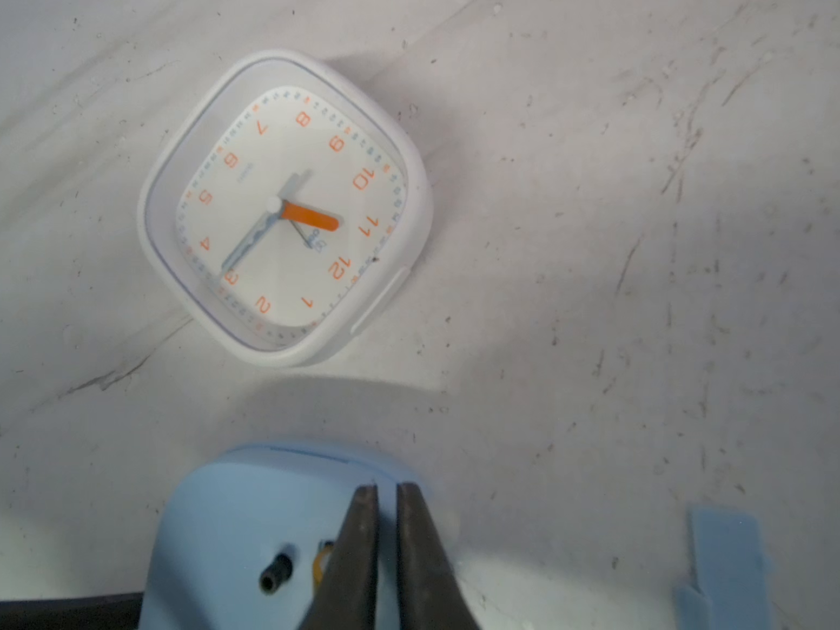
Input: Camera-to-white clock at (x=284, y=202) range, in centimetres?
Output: Looks like 12.9 centimetres.
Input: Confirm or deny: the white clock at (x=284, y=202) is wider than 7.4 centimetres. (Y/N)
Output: Y
